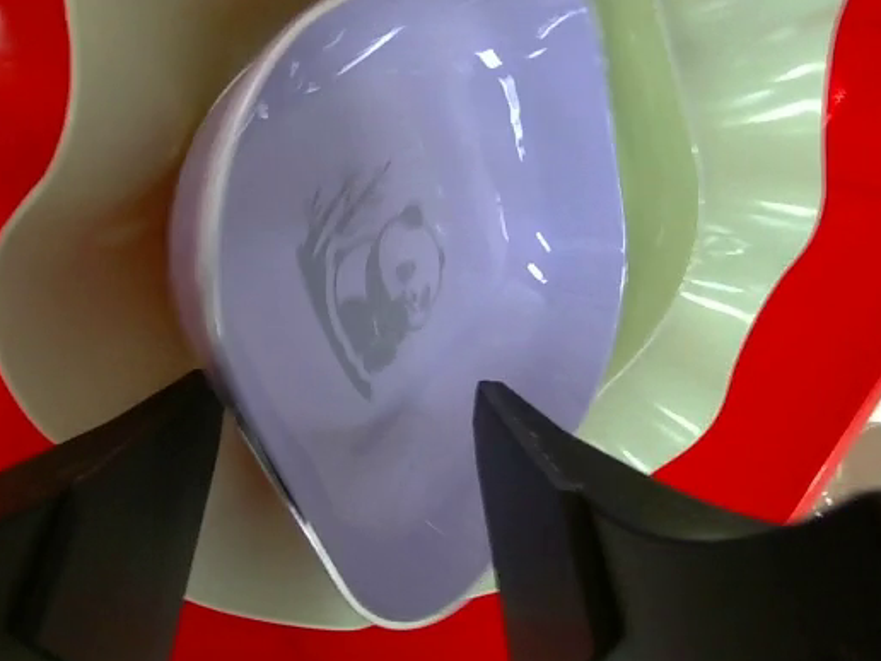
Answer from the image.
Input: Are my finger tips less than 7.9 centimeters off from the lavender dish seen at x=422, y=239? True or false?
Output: true
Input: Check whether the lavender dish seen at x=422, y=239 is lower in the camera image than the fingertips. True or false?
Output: false
